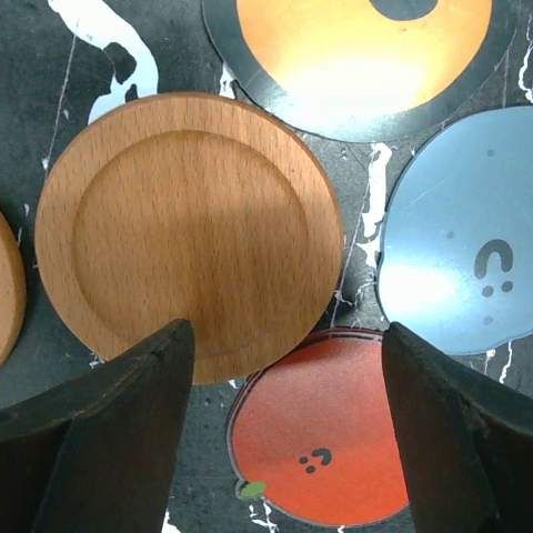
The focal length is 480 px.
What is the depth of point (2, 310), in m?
0.139
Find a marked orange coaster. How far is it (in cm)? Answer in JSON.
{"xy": [310, 426], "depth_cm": 17.5}
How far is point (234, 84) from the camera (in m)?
0.138
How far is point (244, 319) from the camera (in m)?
0.153
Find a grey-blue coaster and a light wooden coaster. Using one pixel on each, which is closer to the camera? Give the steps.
Grey-blue coaster: at (493, 227), depth ≈ 16.4 cm
Light wooden coaster: at (189, 219), depth ≈ 14.2 cm
Depths: 14.2 < 16.4
Answer: light wooden coaster
